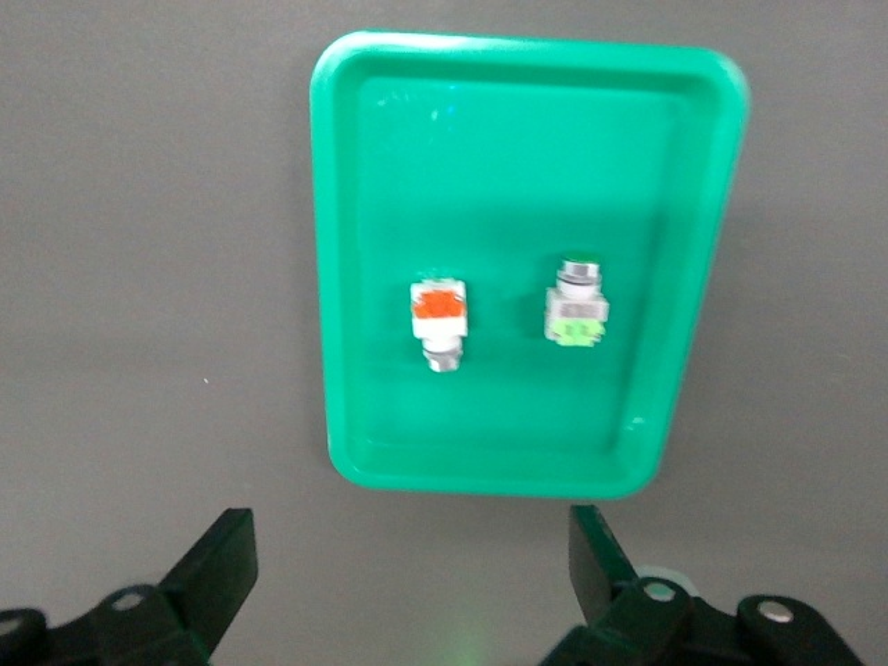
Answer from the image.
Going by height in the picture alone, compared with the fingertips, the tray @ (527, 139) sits higher.
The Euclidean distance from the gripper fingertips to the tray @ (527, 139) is 28 cm.
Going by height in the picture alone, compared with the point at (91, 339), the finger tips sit lower.
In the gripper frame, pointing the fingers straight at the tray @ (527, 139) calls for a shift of 6 cm right and 18 cm up.
